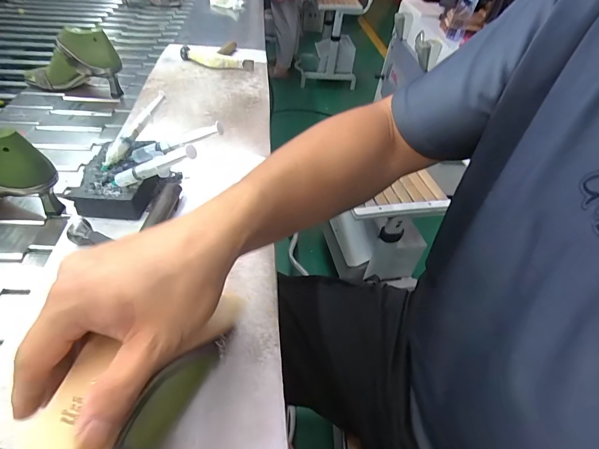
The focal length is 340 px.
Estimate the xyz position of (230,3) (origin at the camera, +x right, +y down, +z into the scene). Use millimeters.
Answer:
(-249, -785, 1185)

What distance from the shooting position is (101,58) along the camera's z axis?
70.0 cm

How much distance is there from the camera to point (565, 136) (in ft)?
0.71

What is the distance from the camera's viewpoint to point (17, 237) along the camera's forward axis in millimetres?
442

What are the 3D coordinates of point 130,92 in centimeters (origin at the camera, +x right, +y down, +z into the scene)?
(-40.1, -30.9, 76.7)

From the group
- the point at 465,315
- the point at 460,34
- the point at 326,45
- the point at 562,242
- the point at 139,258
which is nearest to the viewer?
the point at 139,258

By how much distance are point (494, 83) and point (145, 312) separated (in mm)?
290

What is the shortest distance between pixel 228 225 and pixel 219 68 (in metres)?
0.66

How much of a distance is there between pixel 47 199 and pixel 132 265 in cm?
38.2

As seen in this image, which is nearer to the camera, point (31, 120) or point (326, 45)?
point (31, 120)

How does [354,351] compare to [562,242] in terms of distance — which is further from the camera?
[354,351]

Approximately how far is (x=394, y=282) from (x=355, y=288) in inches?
27.37

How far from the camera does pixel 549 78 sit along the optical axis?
0.24m

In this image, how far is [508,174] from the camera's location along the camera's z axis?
0.844ft

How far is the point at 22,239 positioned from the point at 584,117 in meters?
0.60

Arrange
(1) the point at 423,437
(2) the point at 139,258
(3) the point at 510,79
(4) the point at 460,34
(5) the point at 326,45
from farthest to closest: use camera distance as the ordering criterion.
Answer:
(5) the point at 326,45, (4) the point at 460,34, (1) the point at 423,437, (3) the point at 510,79, (2) the point at 139,258

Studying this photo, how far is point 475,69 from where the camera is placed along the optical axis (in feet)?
0.90

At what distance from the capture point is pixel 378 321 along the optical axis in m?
0.51

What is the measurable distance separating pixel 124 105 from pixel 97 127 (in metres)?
0.13

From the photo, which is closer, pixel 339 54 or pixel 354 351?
pixel 354 351

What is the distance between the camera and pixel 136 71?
853 mm

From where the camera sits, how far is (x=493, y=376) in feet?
0.77

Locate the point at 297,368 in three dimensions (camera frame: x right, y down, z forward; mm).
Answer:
(-5, 222, 520)
